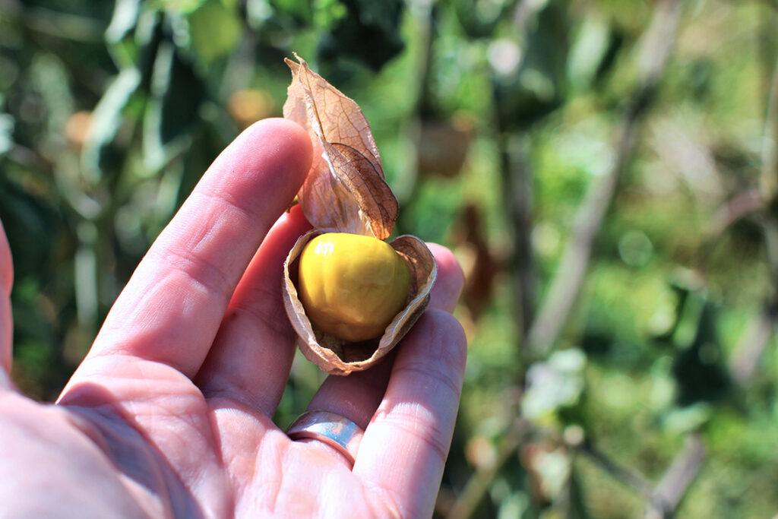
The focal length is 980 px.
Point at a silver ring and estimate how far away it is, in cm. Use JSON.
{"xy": [328, 431], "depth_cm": 19.0}
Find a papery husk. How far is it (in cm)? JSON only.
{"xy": [339, 160], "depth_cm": 19.2}
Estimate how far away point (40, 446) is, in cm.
14.6
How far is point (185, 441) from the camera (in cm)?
17.1
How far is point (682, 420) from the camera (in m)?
0.234
